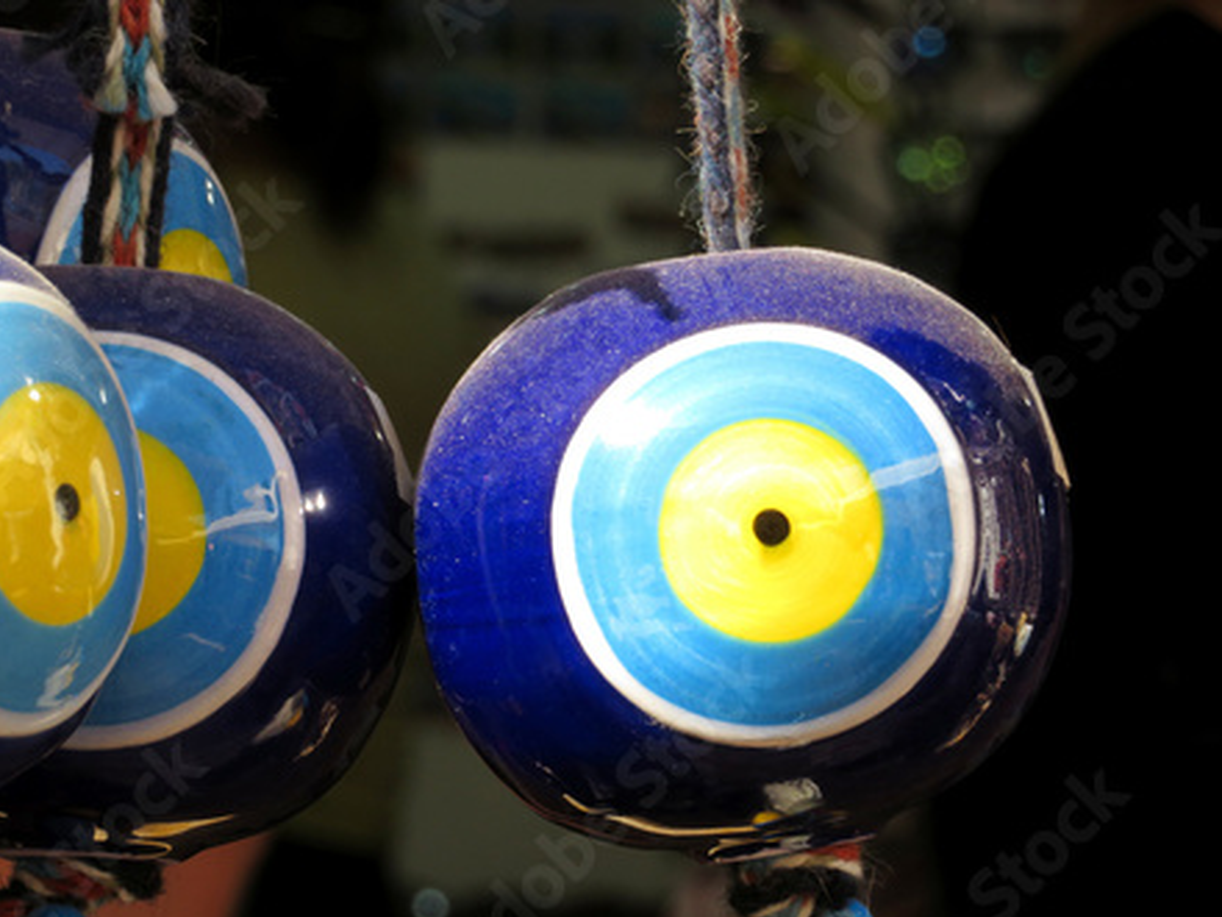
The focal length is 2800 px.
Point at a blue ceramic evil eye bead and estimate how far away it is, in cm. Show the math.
Pixel: (740, 551)
Edge pixels: (423, 618), (1062, 479)
Size in the image = sqrt((1062 - 423)^2 + (618 - 479)^2) = 654 px
Real size: about 8.0 cm
Depth = focal length * real size / size in the image = 2800 * 8.0 / 654 = 34.3 cm
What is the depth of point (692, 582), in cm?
33.9
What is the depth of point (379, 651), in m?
0.368
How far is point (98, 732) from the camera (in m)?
0.353
